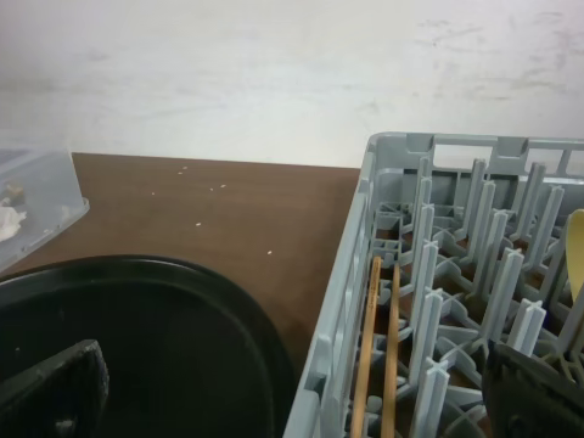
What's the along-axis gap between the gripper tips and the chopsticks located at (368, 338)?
163 millimeters
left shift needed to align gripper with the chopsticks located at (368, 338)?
no
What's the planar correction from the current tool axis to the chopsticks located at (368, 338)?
right: 57 millimeters, then down: 137 millimeters
